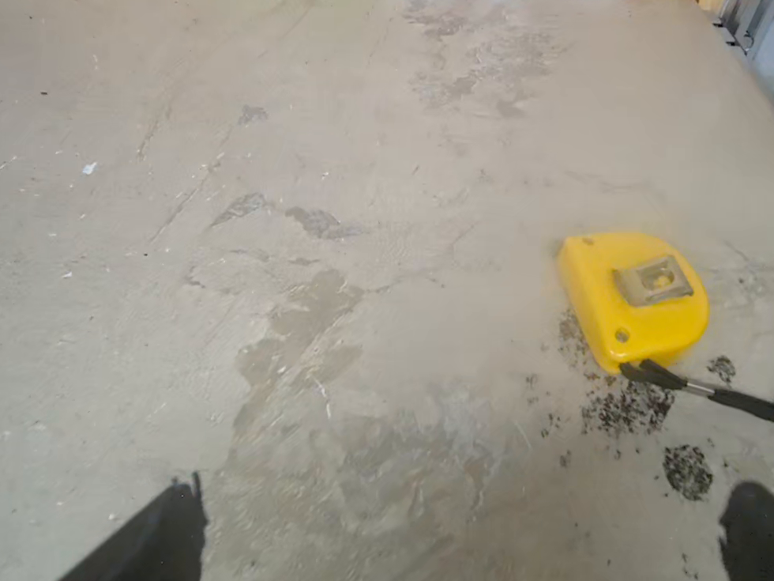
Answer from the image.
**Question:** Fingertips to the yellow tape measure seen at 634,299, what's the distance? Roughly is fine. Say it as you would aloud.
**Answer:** one hundred forty-five millimetres

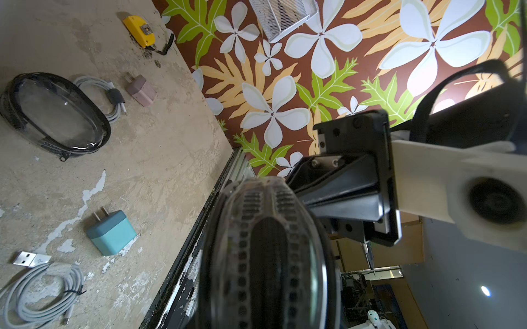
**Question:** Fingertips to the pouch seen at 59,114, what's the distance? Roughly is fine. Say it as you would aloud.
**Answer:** three hundred fifty-four millimetres

